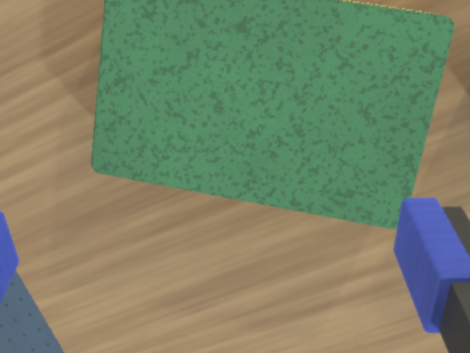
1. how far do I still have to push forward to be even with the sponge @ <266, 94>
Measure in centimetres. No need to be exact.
7 centimetres
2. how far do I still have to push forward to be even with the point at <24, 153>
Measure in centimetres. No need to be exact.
11 centimetres
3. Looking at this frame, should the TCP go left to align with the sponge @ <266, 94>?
no
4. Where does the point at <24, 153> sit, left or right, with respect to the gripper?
left
